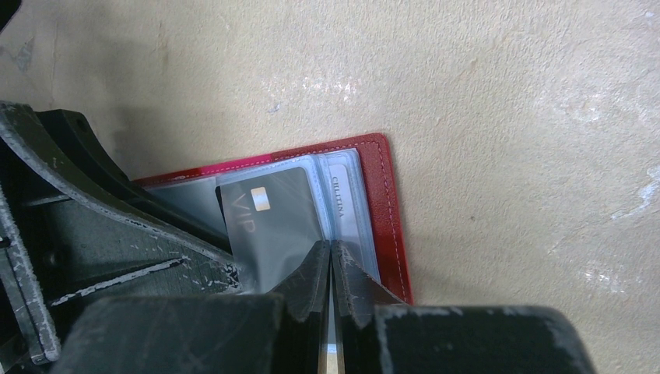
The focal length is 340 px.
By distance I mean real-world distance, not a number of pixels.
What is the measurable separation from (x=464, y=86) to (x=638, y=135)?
60mm

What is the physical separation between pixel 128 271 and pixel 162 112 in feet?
0.292

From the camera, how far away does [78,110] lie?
8.34 inches

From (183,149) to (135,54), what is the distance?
0.058 metres

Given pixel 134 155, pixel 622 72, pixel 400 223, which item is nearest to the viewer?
pixel 622 72

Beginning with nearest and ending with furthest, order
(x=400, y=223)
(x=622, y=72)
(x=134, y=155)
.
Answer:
(x=622, y=72) → (x=400, y=223) → (x=134, y=155)

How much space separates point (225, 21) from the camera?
160 mm

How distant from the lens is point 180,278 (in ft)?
0.516

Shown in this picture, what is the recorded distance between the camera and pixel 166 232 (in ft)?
0.488

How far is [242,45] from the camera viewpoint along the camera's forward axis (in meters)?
0.160

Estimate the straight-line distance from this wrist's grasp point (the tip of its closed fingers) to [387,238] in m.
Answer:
0.025

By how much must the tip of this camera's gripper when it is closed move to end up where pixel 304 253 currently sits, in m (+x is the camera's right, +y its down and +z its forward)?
(-0.013, 0.003, 0.010)

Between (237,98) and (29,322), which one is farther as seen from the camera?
(237,98)

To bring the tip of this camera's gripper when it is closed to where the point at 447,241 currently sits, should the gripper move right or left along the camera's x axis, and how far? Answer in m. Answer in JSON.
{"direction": "right", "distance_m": 0.050}

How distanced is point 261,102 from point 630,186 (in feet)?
0.500

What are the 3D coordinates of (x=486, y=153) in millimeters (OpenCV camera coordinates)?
(59, -15, 132)

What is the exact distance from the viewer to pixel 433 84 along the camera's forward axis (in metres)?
0.134

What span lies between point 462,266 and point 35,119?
186 millimetres

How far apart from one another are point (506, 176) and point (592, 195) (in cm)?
3.0

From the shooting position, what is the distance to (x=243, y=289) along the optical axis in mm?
170

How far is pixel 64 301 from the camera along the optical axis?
0.133 m

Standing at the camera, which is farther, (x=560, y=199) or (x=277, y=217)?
(x=277, y=217)

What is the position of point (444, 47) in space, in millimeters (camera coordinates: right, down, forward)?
(41, -55, 129)

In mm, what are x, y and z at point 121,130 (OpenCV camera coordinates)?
(-130, -37, 202)

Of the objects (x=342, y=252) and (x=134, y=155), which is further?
(x=134, y=155)

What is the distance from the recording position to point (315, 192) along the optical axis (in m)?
0.149

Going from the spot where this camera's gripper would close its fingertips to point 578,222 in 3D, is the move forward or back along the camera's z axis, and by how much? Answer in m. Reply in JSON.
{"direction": "back", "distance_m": 0.022}
